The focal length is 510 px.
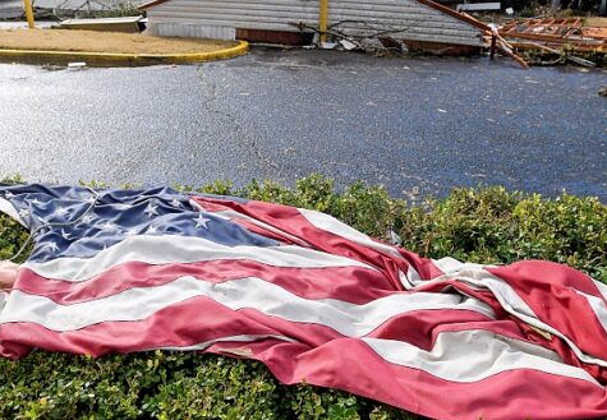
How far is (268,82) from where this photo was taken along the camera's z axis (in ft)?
29.9

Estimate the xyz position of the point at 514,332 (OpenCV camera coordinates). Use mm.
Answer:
(1053, 605, 2537)

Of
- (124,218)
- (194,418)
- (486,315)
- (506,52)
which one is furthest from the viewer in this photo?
(506,52)

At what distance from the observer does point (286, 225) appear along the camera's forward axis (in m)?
3.62

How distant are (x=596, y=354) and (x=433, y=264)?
110 centimetres

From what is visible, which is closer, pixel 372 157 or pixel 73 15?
pixel 372 157

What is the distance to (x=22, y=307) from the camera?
283cm

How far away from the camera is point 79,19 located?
1567 centimetres

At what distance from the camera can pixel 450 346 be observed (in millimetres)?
2501

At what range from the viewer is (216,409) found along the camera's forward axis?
88.4 inches

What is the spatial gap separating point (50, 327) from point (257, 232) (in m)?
1.34

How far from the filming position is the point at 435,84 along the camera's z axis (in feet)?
30.2

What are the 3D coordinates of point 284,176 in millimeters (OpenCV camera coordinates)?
(-195, -359, 5333)

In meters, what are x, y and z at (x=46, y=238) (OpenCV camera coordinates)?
(-1.77, 0.18, 3.60)

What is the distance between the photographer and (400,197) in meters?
4.91

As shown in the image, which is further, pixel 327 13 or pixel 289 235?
pixel 327 13

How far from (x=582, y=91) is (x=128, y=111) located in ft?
26.3

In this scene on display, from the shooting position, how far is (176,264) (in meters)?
3.17

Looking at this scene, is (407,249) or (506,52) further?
(506,52)

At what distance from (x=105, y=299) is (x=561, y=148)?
565cm

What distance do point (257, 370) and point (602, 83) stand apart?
33.4ft

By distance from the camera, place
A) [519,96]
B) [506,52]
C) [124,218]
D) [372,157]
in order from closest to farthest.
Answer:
[124,218]
[372,157]
[519,96]
[506,52]

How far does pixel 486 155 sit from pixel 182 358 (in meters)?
4.64
